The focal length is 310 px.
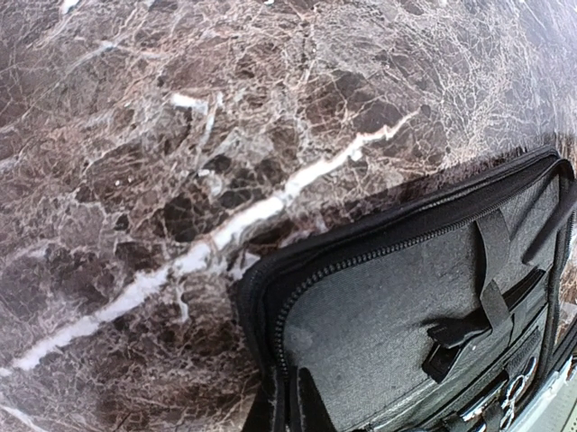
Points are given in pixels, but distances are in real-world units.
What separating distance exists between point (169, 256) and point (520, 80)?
8.66 inches

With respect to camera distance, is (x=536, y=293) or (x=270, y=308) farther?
(x=536, y=293)

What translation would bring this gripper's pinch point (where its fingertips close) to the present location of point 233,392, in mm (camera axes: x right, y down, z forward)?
(-19, 8, 4)

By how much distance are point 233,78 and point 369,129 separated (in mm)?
50

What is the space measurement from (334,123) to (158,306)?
0.265 ft

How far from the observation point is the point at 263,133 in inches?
3.60

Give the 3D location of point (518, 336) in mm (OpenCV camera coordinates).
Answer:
(162, 81, 157)

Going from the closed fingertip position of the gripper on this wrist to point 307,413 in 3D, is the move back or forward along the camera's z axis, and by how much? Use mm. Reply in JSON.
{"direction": "back", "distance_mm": 27}

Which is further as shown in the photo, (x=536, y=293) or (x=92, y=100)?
(x=536, y=293)

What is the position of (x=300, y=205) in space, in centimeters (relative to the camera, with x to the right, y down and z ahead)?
(0.6, -0.4, 9.8)

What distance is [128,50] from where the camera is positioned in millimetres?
74

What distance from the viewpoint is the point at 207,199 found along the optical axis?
0.288 feet

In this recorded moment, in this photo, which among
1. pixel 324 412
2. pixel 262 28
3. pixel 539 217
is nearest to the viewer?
pixel 324 412

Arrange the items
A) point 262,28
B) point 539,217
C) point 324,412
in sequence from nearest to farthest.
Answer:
point 324,412 < point 262,28 < point 539,217

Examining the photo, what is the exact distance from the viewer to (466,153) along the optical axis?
125 millimetres

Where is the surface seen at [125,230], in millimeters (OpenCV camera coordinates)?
(-44, 4, 80)

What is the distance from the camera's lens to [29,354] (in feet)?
0.230

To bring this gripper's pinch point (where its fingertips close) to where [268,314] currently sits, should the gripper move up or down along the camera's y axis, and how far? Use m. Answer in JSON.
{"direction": "up", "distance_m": 0.025}

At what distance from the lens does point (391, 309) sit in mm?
107

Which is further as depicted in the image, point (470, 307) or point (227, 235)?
point (470, 307)

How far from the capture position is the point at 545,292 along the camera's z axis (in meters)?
0.168

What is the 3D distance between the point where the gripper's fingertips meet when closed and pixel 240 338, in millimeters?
21

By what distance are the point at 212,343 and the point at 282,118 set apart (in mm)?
75

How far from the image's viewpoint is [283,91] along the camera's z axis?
9.2cm

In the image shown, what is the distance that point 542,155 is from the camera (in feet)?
0.462

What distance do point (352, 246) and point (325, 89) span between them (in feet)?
0.173

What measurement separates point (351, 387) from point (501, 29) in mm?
219
